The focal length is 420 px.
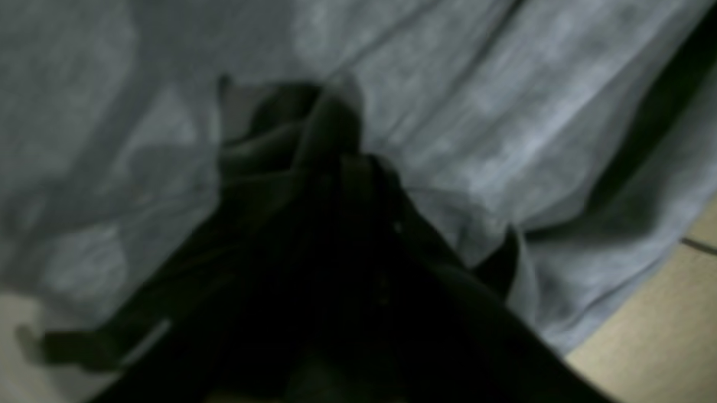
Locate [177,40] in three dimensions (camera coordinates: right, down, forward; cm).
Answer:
(-4.6, -4.1, 10.6)

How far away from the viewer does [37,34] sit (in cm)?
10.0

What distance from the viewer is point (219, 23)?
107 millimetres

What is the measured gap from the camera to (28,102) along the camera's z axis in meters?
0.11

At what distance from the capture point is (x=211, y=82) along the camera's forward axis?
0.373 feet

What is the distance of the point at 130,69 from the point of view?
0.350 ft

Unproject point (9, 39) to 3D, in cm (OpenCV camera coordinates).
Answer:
(-8.5, -4.0, 9.9)

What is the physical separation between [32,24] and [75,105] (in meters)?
0.02

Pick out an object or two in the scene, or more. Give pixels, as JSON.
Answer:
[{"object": "fabric", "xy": [500, 93]}]

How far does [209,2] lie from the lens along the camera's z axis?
0.340 ft

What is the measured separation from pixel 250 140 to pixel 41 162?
57mm

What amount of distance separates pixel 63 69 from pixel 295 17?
0.197ft

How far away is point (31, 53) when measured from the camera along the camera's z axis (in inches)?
4.00

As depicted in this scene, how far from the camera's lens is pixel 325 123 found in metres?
0.12
